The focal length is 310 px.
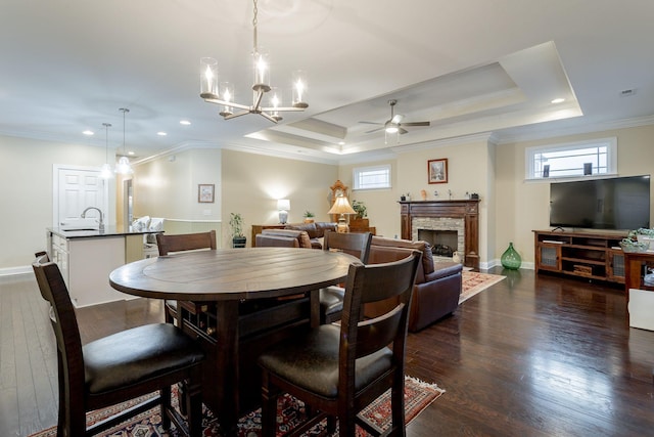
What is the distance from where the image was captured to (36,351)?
8.55ft

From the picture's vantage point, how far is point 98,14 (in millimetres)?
2367

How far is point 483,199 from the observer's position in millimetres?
6160

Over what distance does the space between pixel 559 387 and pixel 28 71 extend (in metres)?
5.48

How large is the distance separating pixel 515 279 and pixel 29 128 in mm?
8848

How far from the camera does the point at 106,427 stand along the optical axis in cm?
139

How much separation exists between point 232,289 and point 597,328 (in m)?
3.66

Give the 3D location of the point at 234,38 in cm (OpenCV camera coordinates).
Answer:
(-79, -154, 270)

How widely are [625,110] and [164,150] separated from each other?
8993 mm

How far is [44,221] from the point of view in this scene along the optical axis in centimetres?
608

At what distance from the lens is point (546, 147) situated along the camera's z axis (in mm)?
5871

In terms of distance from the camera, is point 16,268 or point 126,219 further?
point 126,219

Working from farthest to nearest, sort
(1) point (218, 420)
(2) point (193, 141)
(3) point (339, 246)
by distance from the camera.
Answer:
(2) point (193, 141), (3) point (339, 246), (1) point (218, 420)

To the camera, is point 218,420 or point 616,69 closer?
point 218,420

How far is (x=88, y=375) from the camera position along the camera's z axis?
1.16 meters

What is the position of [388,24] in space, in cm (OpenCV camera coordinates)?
(49, -154, 250)

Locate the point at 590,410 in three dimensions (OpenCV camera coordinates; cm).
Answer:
(154, 112, 184)

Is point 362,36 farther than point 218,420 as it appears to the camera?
Yes

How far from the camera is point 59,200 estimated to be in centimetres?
624

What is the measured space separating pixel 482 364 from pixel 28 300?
207 inches

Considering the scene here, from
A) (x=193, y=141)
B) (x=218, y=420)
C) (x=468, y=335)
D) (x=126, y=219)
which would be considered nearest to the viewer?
(x=218, y=420)

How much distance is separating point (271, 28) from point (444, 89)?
3.40 m

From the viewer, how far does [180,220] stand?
7.17 metres
